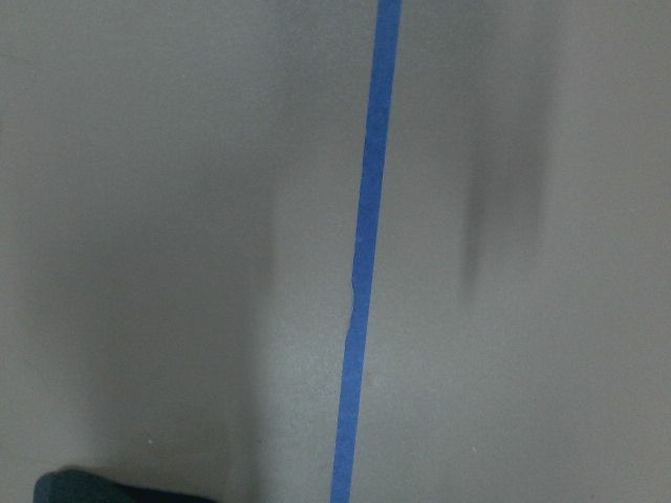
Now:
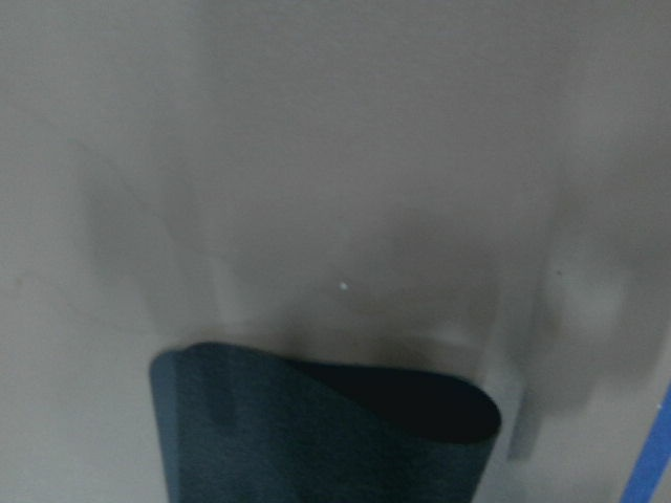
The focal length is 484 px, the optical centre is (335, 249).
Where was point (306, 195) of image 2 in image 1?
[146, 399]
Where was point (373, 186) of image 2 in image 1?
[178, 397]
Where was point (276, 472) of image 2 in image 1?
out of view
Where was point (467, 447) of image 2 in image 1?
out of view
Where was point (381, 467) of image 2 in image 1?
out of view
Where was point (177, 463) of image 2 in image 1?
out of view
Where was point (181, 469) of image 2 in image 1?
out of view
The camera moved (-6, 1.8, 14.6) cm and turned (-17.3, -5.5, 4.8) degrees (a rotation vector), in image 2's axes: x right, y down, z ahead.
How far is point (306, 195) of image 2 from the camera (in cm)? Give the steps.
In image 1: (146, 399)
Lens distortion: small
Corrected for the turn = (146, 399) rotated by (17.3, 5.5, -4.8) degrees = (212, 258)
Parallax in x = 212 - 306 = -94 px
Pixels from centre = 212 - 335 = -123 px
Depth = (focal length × move right - pixels from centre × move ahead) / parallax = (484 × (-6) - (-123) × 14.6) / (-94) = (-2904 - (-1795.8)) / (-94) = -1108.2 / (-94) = 11.8 cm
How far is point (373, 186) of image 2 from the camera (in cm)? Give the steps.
In image 1: (178, 397)
Lens distortion: small
Corrected for the turn = (178, 397) rotated by (17.3, 5.5, -4.8) degrees = (240, 255)
Parallax in x = 240 - 373 = -133 px
Pixels from centre = 240 - 335 = -95 px
Depth = (focal length × move right - pixels from centre × move ahead) / parallax = (484 × (-6) - (-95) × 14.6) / (-133) = (-2904 - (-1387)) / (-133) = -1517 / (-133) = 11.4 cm
